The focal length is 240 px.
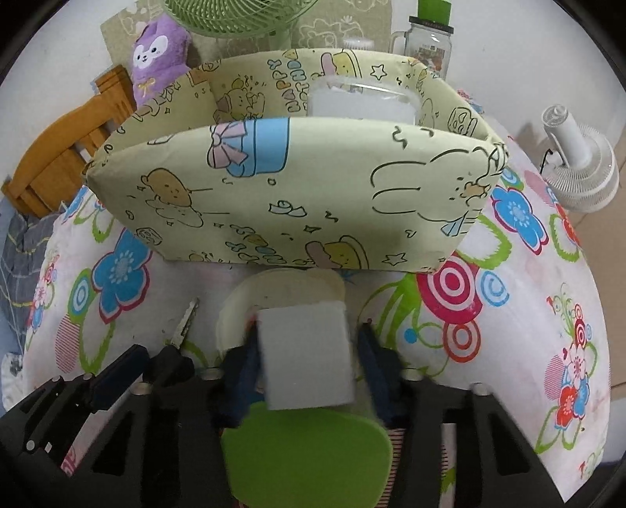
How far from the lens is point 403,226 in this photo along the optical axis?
0.324 feet

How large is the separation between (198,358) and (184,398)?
7.4 centimetres

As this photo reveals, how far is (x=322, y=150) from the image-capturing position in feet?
0.224

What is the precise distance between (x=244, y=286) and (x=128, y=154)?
0.323 feet

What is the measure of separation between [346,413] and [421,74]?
0.223 metres

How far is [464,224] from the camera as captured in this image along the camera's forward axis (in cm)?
9.5

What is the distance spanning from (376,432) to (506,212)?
21.5cm

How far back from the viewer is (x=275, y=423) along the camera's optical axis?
0.105 meters

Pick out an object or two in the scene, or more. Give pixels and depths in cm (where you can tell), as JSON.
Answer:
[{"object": "bin", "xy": [297, 195], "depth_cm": 8.7}, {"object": "cream round disc", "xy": [282, 297], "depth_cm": 13.6}, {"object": "small white fan", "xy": [579, 168]}, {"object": "clear plastic container", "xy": [360, 102]}, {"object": "white block", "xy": [307, 356], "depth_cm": 9.5}]

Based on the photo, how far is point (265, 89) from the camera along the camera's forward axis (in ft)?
0.545

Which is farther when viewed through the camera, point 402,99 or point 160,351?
point 160,351

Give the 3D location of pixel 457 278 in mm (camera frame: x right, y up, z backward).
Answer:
(99, -8, -143)

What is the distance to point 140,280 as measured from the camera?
0.156m

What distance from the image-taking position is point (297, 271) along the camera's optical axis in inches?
5.61

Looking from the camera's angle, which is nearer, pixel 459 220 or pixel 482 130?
pixel 482 130

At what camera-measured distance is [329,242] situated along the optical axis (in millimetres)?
115

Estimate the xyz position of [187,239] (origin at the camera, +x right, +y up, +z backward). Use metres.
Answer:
(-0.071, 0.016, -0.125)

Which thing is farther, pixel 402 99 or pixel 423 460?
pixel 402 99
